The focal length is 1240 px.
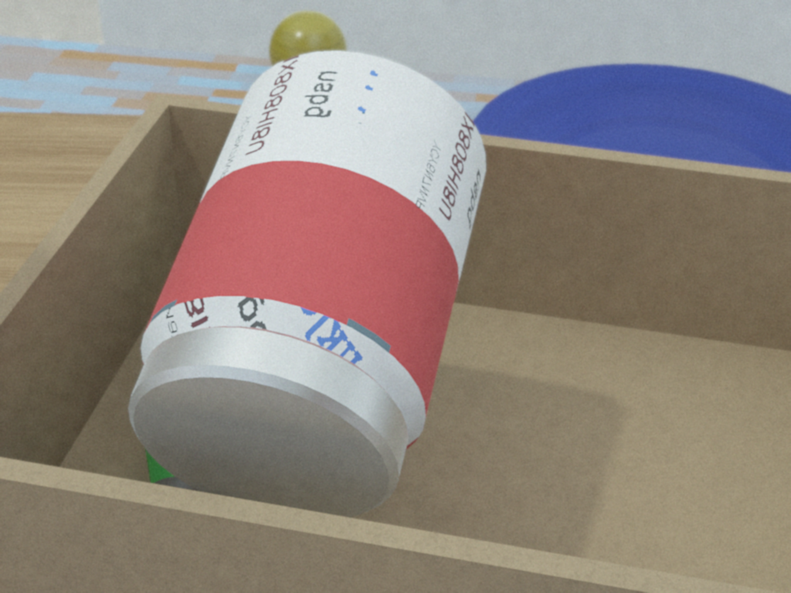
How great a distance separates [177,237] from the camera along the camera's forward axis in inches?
19.32

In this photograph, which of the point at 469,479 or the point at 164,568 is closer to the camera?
the point at 164,568

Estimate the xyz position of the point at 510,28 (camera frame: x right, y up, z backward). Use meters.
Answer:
(0.084, 0.195, -0.897)

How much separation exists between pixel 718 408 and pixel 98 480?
232 millimetres

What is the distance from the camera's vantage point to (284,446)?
0.995ft

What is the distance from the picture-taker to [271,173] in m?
0.318

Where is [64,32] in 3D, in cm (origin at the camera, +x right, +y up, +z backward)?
(-72.5, 57.8, -270.8)

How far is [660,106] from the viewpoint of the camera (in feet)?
2.001

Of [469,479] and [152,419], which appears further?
[469,479]

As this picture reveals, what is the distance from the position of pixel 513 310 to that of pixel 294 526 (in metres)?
0.208

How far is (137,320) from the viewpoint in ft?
1.508

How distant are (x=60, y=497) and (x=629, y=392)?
21.9 cm

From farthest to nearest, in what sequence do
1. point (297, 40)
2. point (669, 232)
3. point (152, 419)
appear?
point (297, 40)
point (669, 232)
point (152, 419)

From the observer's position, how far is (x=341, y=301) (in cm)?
29.5

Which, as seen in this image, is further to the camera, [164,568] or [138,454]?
[138,454]

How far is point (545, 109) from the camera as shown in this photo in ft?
1.960

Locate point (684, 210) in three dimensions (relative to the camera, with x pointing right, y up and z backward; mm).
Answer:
(103, 31, -441)

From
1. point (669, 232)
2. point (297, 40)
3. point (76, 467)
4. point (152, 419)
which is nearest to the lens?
point (152, 419)

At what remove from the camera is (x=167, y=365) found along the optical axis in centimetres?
29.2

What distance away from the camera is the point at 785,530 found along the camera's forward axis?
393mm

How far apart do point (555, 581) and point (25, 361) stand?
178mm

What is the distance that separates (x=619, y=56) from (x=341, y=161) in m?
0.622

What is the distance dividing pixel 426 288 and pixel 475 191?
4.9 centimetres
